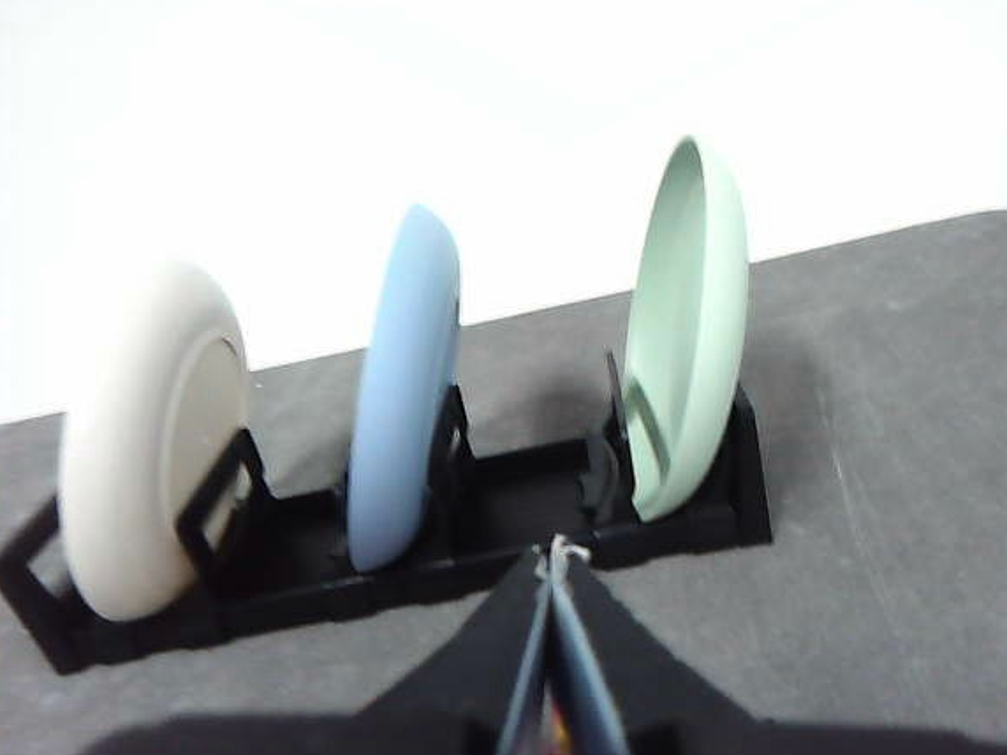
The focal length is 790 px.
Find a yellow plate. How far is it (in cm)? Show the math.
Position in the image: (147, 442)
Edge pixels: (91, 608), (205, 273)
Apparent size = sqrt((205 - 91)**2 + (608 - 273)**2) = 354 px
Real size ~ 17.8 cm
Depth = focal length * real size / apparent size = 790 * 17.8 / 354 = 39.7 cm
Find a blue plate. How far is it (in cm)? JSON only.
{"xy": [405, 388], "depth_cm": 35.3}
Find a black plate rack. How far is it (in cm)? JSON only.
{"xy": [511, 511], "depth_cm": 48.3}
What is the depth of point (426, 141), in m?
0.717
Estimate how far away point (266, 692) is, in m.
0.397
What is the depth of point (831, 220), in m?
0.756
